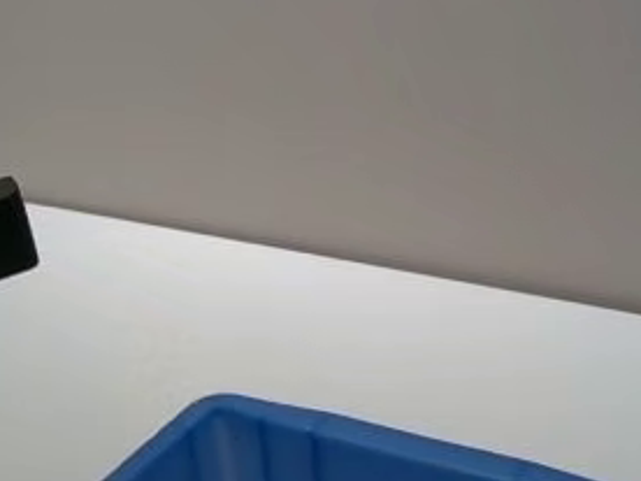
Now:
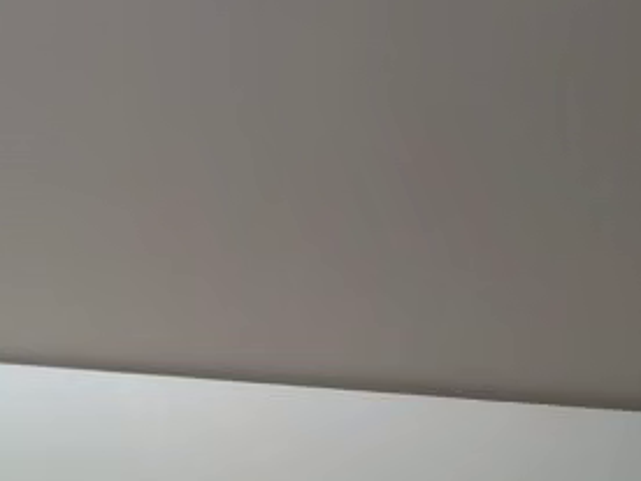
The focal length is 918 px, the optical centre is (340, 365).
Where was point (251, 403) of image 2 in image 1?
[598, 327]
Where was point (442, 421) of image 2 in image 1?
out of view
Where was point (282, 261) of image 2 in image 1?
out of view
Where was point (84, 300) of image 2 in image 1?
[423, 197]
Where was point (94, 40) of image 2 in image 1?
out of view
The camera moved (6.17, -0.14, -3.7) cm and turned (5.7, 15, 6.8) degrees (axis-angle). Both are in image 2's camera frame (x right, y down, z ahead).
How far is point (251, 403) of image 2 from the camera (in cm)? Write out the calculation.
Same point in image 1: (598, 327)
Lens distortion: small
With the camera's turn undone = (598, 327) rotated by (-5.7, -15, -6.8) degrees = (351, 403)
Disparity in x = 351 − 251 = 100 px
Pixels from centre = 351 − 340 = 11 px
Depth = (focal length × move right − pixels from centre × move ahead) ÷ disparity = (918 × 6.17 − 11 × (-3.7)) ÷ 100 = (5664.06 − (-40.7)) ÷ 100 = 5704.76 ÷ 100 = 57.0 cm
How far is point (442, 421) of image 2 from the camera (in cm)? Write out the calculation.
Same point in image 1: out of view, so can't triangulate
Depth ≈ 54.3 cm
